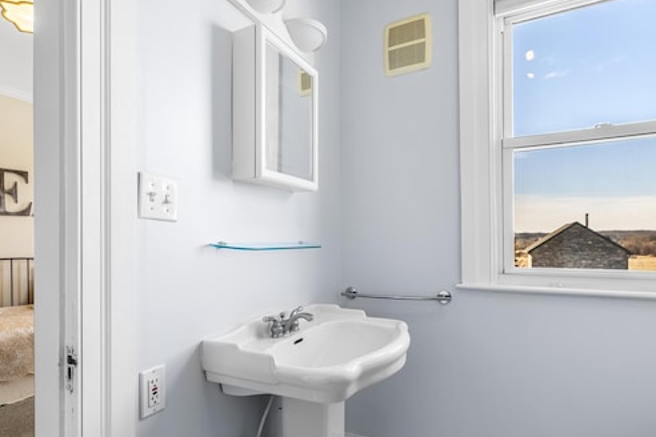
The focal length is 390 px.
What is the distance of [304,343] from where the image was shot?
1.41 metres

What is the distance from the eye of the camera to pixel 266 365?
1.06 meters

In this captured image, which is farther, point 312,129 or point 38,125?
point 312,129

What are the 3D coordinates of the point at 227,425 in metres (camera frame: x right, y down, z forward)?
(-0.33, 0.68, 1.22)

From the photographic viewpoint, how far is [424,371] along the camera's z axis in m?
1.74

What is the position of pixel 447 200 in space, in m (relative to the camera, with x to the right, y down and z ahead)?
(0.52, -0.07, 1.75)

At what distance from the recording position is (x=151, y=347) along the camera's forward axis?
0.98 meters

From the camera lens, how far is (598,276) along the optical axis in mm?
1568

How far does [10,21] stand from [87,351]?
2.73 metres

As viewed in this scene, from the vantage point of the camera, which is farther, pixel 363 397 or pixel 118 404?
pixel 363 397

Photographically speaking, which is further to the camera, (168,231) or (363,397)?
(363,397)

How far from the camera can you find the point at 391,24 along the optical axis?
191 cm

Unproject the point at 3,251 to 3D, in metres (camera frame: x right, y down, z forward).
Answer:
(-2.99, 0.30, 3.43)

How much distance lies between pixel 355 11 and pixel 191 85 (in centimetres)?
120

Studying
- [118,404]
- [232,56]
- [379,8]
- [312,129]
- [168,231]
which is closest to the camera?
[118,404]

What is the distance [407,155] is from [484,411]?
116 centimetres

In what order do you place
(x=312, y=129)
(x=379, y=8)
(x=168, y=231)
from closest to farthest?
(x=168, y=231) → (x=312, y=129) → (x=379, y=8)

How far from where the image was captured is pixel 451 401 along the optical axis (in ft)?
5.52

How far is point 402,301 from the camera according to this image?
1.82 meters

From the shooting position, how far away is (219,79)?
4.15 ft

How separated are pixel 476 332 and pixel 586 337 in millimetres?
384

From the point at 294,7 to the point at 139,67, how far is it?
0.91 metres

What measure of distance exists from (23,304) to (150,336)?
11.6 feet
